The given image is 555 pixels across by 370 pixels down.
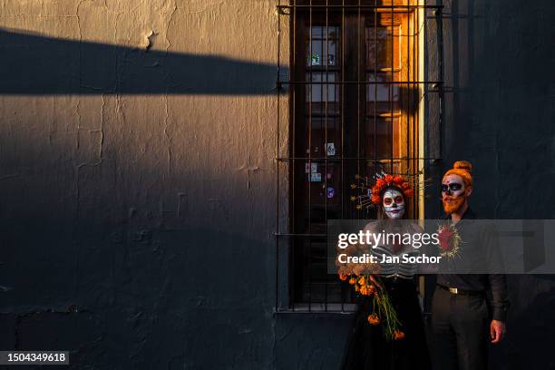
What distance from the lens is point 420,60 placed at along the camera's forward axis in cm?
491

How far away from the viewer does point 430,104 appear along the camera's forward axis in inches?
190

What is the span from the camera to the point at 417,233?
4020 mm

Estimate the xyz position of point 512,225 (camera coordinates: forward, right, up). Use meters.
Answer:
(4.77, 1.93, -0.33)

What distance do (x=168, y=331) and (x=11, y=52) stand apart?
105 inches

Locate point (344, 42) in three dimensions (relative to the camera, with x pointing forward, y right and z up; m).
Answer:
(5.04, 0.58, 1.23)

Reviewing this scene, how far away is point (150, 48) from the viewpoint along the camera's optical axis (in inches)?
192

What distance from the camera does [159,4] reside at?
16.1 ft

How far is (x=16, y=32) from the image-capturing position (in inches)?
193

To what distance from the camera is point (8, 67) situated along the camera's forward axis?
4879mm

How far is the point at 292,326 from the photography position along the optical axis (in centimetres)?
479

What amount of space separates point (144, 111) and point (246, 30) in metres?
1.09

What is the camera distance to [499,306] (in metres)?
3.65

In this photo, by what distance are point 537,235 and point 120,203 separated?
3.45 metres

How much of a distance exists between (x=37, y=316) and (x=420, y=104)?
366 cm

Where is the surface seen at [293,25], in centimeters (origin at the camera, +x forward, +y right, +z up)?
(488, 13, 133)

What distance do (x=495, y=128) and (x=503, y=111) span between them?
0.16 m

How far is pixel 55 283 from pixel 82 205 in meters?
0.69
